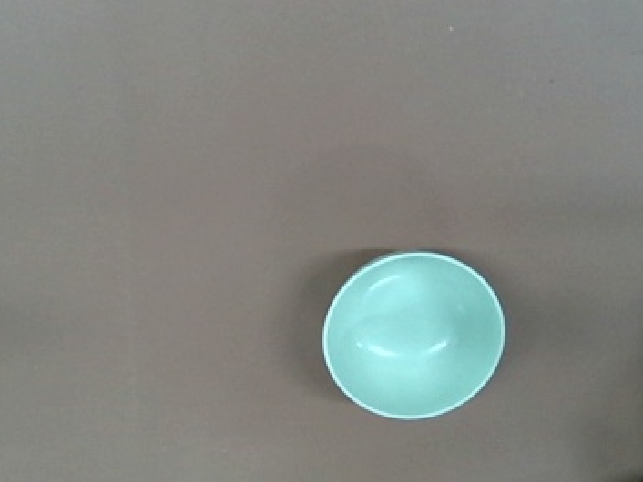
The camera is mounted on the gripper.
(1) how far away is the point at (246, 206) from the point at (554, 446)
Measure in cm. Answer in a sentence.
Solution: From the point at (554, 446) to the point at (246, 206) it is 34.0 cm.
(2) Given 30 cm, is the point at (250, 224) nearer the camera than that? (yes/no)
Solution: no
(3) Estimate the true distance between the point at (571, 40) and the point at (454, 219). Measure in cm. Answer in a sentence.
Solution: A straight line from the point at (571, 40) to the point at (454, 219) would be 15.3 cm long.
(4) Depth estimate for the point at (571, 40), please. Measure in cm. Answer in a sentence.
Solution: The point at (571, 40) has a depth from the camera of 51.9 cm.
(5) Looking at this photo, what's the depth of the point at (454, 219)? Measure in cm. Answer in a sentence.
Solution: Along the camera's viewing axis, the point at (454, 219) is 55.5 cm out.
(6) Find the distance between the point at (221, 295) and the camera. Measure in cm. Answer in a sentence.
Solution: The point at (221, 295) sits 56.7 cm from the camera.
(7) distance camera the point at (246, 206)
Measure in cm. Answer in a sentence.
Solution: The depth of the point at (246, 206) is 54.7 cm.
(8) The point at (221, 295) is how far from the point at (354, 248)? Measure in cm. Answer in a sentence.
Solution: Measured point to point, the point at (354, 248) and the point at (221, 295) are 11.3 cm apart.
